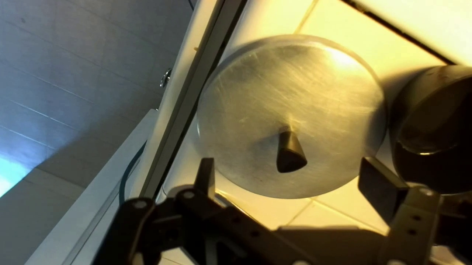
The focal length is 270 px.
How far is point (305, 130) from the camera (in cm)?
21.6
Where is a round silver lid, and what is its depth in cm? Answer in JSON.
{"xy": [294, 85], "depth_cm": 19.7}
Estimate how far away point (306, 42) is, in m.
0.184
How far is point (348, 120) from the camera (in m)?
0.207
